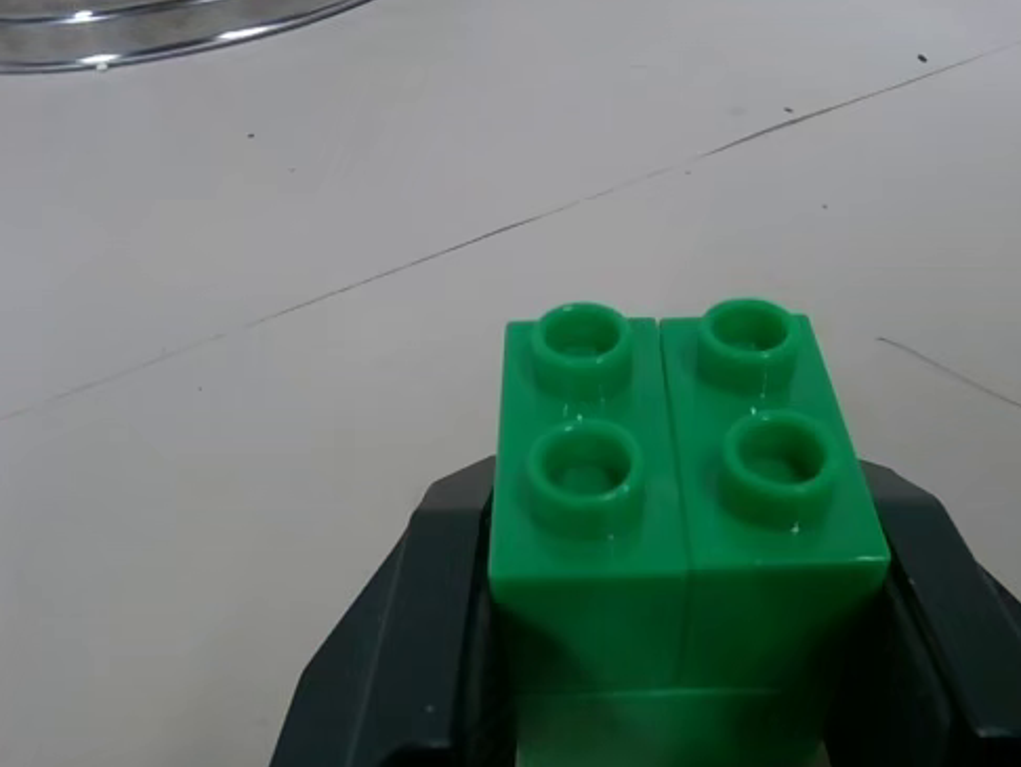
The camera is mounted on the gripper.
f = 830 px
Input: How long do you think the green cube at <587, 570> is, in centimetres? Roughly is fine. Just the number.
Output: 4
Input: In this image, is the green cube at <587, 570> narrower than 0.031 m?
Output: Yes
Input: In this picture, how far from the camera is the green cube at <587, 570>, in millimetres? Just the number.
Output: 67
